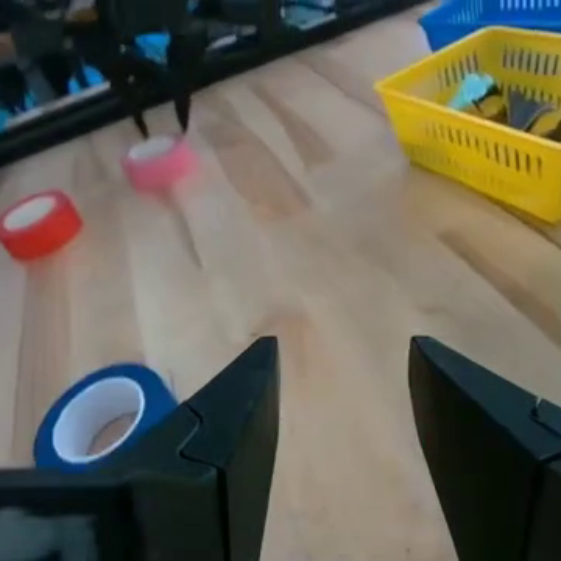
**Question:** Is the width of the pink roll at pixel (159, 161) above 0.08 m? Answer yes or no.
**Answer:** no

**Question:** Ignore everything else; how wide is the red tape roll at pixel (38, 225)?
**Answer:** about 0.059 m

